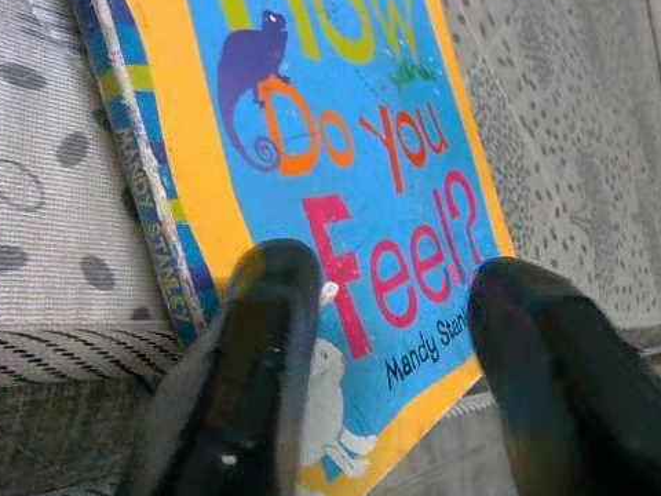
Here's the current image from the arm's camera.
Operator: Which has more distance from the camera: the point at (134, 248) or the cover at pixel (327, 119)?
Robot: The cover at pixel (327, 119).
Operator: How much distance separates the camera from the point at (165, 88)?
Robot: Roughly 116 millimetres.
Operator: Please tell me the depth of the point at (383, 148) as seen from the camera.
Robot: Roughly 174 millimetres.
